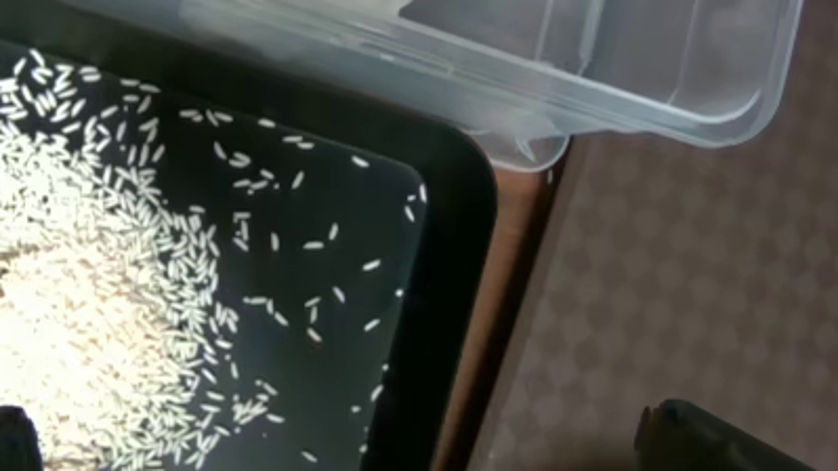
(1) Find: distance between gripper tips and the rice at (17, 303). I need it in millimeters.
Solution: roughly 177 millimeters
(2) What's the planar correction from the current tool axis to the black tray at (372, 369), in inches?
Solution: right: 0.6 inches, then down: 4.0 inches
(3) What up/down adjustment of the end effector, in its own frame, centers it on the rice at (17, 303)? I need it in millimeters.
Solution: down: 64 millimeters
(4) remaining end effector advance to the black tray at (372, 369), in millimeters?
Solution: roughly 137 millimeters
